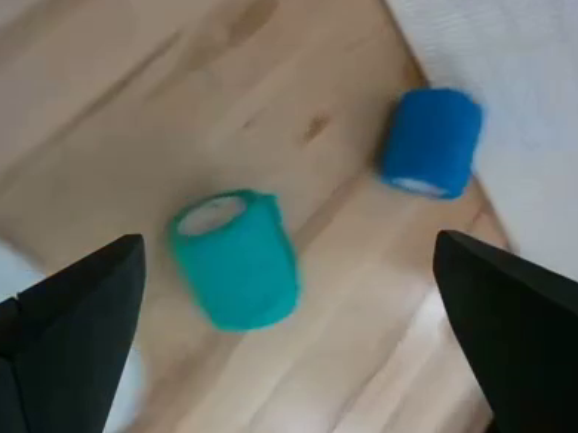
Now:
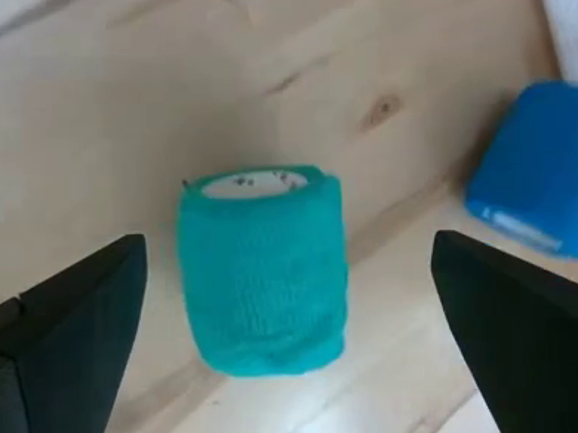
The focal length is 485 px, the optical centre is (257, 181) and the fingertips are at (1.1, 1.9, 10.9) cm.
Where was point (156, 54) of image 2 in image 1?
[167, 119]
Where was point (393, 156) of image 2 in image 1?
[329, 155]
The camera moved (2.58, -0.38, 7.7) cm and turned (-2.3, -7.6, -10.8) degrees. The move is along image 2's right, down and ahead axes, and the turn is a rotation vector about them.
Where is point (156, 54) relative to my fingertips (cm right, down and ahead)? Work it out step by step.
Match in image 1: (167, 119)
Lens distortion: small
Without the rotation = (167, 119) rotated by (2.3, 7.6, 10.8) degrees = (246, 91)
Parallax in x = 246 - 156 = 90 px
Pixels from centre = 246 - 257 = -11 px
Depth = (focal length · move right - pixels from centre · move ahead) / parallax = (485 · 2.58 - (-11) · 7.7) / 90 = (1251.3 - (-84.7)) / 90 = 1336 / 90 = 14.8 cm
Right of the camera = (x - centre x) · depth / focal length = (156 - 257) · 14.8 / 485 = -3.1 cm
Down from the camera = (y - centre y) · depth / focal length = (54 - 181) · 14.8 / 485 = -3.9 cm
From the fingertips = (right, down, depth) - fingertips = (-3.1, -3.9, 14.8) - (1.1, 1.9, 10.9) = (-4.2, -5.8, 3.9) cm
Is that point where the fingertips would close? no
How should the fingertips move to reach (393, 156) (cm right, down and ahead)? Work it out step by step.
Match in image 1: (329, 155)
Lens distortion: small
Without the rotation = (329, 155) rotated by (2.3, 7.6, 10.8) degrees = (402, 155)
Parallax in x = 402 - 393 = 9 px, too small to triangulate
Depth ≈ 18.2 cm
Right of the camera = (x - centre x) · depth / focal length = (393 - 257) · 18.2 / 485 = 5.1 cm
Down from the camera = (y - centre y) · depth / focal length = (156 - 181) · 18.2 / 485 = -0.9 cm
From the fingertips = (right, down, depth) - fingertips = (5.1, -0.9, 18.2) - (1.1, 1.9, 10.9) = (4.0, -2.8, 7.3) cm
Is that point where the fingertips would close? no
